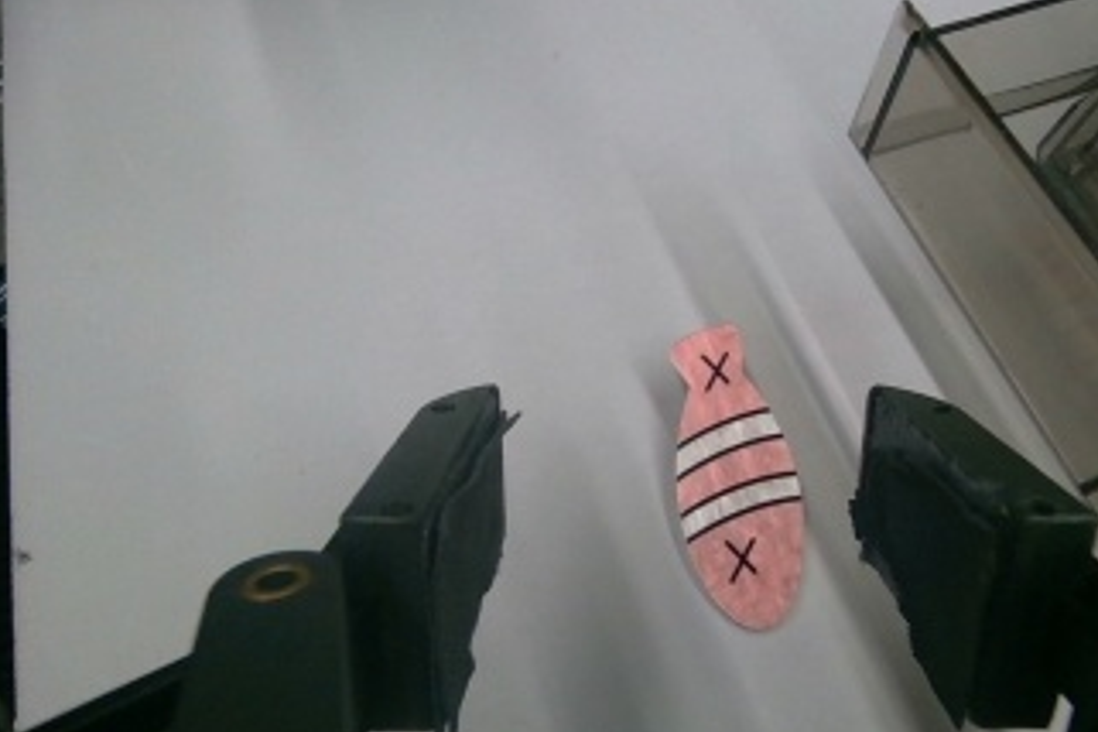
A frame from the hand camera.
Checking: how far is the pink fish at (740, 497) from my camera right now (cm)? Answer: Somewhere near 13.9 centimeters.
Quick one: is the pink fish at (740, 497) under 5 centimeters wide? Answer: Yes.
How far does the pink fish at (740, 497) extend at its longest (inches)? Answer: That's around 2.2 inches.
